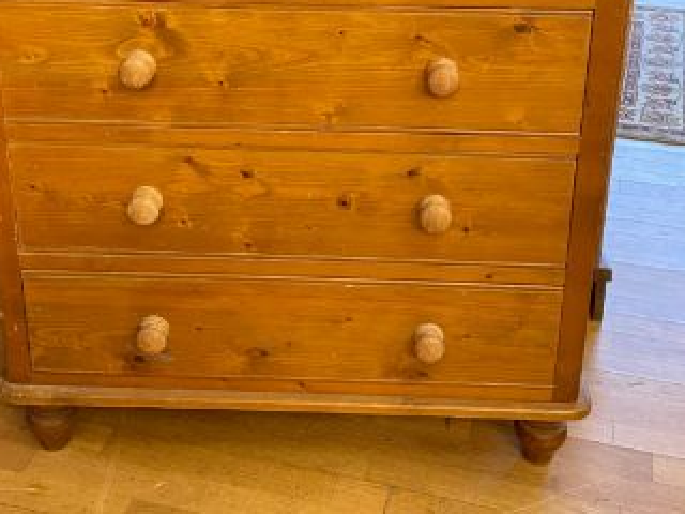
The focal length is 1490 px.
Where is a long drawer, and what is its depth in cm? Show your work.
Pixel: (294, 65)
Opposite edges: (3, 56), (581, 73)
Span in the image = √((581 - 3)² + (73 - 56)²) = 578 px
Physical span ≈ 80.1 cm
Distance = focal length × physical span / span in the image = 1490 × 80.1 / 578 = 206.5 cm
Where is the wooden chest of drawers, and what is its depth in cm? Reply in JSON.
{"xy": [296, 101], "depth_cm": 207.9}
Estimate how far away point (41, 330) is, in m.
2.219
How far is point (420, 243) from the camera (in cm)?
214.8
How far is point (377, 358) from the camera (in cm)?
220.9
